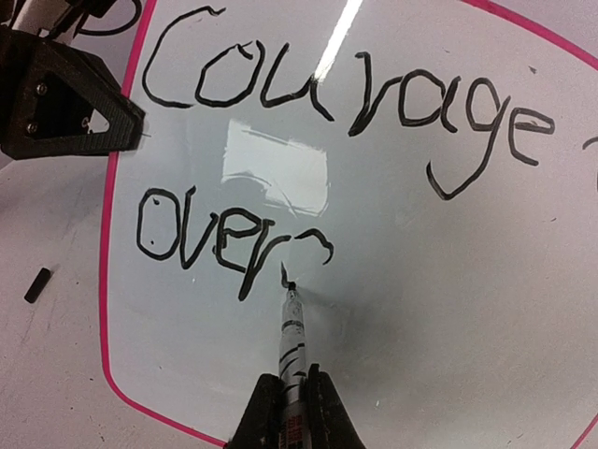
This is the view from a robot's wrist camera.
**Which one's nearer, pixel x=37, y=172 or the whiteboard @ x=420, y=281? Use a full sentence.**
In this photo, of pixel x=37, y=172 and the whiteboard @ x=420, y=281, the one closer to the camera is the whiteboard @ x=420, y=281.

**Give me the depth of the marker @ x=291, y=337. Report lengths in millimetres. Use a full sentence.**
In camera coordinates, the marker @ x=291, y=337 has a depth of 113 millimeters.

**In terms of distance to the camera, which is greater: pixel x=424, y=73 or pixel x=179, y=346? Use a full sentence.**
Between pixel x=424, y=73 and pixel x=179, y=346, the more distant from the lens is pixel x=179, y=346.

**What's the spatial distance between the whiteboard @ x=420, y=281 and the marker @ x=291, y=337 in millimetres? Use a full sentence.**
The whiteboard @ x=420, y=281 and the marker @ x=291, y=337 are 62 millimeters apart.

